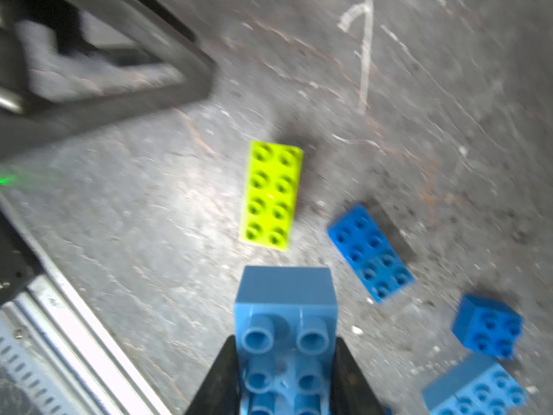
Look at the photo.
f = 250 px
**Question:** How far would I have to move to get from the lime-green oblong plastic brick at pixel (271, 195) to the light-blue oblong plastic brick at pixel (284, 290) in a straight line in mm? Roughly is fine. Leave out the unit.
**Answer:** 88

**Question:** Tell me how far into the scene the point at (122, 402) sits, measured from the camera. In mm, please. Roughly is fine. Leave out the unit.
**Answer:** 268

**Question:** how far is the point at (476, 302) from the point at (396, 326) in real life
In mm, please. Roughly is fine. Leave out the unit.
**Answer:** 61

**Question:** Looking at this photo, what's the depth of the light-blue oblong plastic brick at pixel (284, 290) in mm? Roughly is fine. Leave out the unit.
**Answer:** 84

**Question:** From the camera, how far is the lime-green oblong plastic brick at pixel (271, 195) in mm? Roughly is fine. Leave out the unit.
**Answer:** 165

